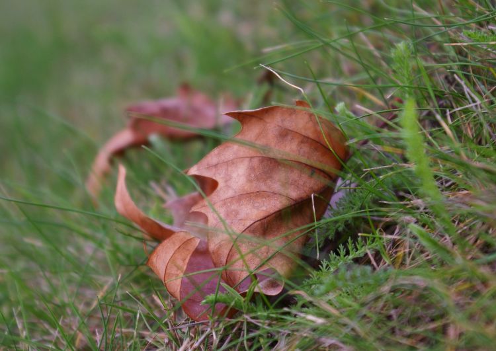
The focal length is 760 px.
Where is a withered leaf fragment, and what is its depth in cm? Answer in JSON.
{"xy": [245, 206], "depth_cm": 35.6}
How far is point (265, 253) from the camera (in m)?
0.350
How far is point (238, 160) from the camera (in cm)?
36.0
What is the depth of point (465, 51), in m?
0.386
